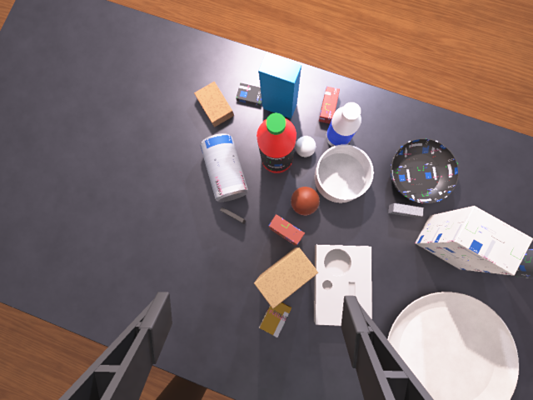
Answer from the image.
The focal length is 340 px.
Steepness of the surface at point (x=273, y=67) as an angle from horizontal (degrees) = 0
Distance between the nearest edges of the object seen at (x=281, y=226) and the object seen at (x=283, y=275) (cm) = 0.5
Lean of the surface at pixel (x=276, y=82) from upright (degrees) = 0
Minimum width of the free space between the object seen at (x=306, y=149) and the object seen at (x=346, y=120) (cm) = 2.9
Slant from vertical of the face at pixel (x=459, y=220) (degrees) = 0
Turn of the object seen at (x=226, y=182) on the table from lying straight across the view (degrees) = 73
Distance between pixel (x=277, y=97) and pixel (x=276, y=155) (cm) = 13.8
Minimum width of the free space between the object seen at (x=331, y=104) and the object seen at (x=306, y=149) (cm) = 4.7
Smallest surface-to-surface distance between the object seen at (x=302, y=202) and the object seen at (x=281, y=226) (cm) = 3.1
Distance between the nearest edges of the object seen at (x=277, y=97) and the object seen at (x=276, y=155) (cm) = 5.5
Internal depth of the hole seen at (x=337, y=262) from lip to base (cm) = 2.1
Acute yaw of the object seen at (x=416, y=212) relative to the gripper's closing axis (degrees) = 8
